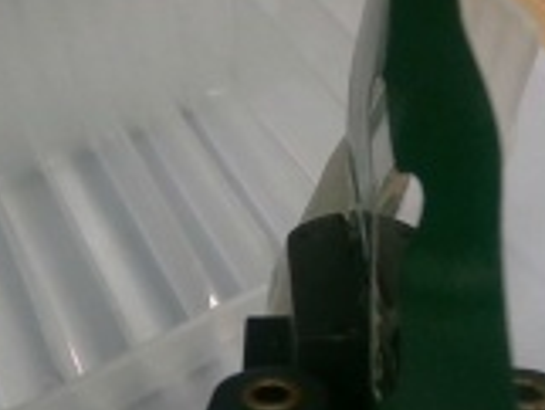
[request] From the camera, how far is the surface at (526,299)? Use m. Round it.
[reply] 0.30m
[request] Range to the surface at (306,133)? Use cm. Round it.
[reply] 34cm
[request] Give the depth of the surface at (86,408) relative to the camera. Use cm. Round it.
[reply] 25cm
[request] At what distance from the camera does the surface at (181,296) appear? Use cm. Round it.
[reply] 30cm
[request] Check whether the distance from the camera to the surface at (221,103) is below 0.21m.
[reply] No
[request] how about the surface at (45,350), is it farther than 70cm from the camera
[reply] No
